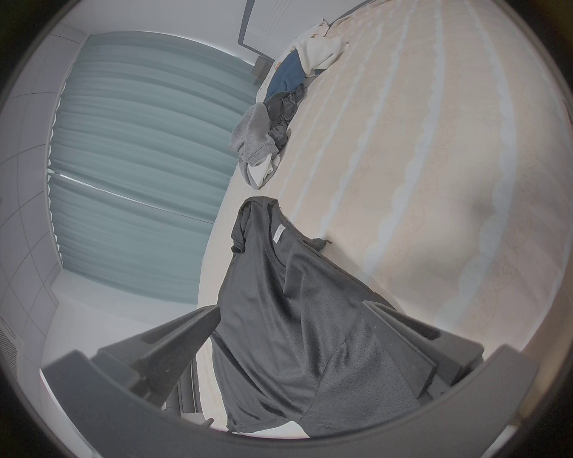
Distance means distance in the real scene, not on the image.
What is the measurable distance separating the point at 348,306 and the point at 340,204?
0.356 ft

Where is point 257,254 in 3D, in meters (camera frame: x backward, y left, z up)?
(-0.310, 0.059, -0.051)

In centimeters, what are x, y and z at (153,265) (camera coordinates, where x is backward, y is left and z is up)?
(-163.6, 175.2, -47.7)

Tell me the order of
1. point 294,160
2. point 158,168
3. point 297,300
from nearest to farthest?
point 297,300 → point 294,160 → point 158,168

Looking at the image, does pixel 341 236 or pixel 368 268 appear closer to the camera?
pixel 368 268

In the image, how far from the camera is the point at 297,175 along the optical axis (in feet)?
0.902

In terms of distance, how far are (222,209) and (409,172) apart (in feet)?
3.718

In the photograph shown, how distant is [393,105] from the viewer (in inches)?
5.09

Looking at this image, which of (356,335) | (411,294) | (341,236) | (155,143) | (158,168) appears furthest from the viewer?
(158,168)

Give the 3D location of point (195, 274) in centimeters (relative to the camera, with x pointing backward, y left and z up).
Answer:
(-193.8, 127.3, -63.9)

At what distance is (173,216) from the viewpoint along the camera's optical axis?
1.478 meters

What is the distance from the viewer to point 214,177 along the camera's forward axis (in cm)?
145.9

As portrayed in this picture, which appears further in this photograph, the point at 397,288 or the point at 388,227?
the point at 388,227

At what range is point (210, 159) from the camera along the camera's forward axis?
1359mm

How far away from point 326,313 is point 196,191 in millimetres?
1708

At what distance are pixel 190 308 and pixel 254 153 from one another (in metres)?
2.761

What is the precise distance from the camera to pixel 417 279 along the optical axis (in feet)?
0.290

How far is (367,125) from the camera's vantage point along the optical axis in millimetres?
160

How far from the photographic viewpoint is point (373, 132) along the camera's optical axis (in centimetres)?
15.1

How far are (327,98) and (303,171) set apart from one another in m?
0.180

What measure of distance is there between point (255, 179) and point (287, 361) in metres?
0.396

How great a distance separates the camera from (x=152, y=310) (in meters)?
1.733
